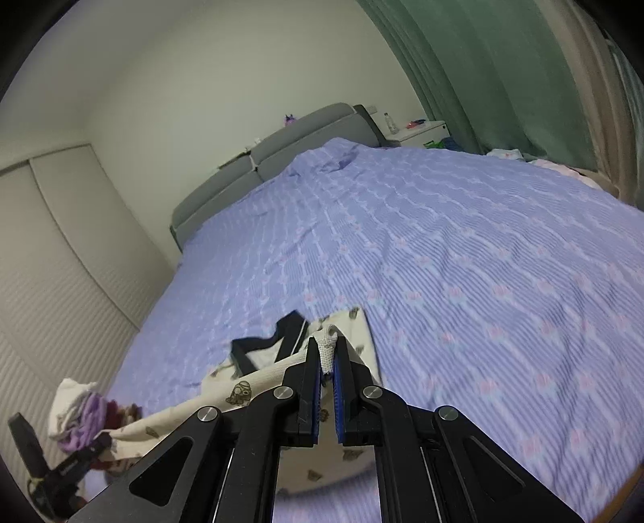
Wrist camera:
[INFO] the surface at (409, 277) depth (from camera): 362 millimetres
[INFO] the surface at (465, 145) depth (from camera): 1422 millimetres
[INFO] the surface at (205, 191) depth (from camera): 1713 millimetres
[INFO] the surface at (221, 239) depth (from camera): 1302 millimetres
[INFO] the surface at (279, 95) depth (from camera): 1582 millimetres
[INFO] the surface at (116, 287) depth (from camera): 1386 millimetres
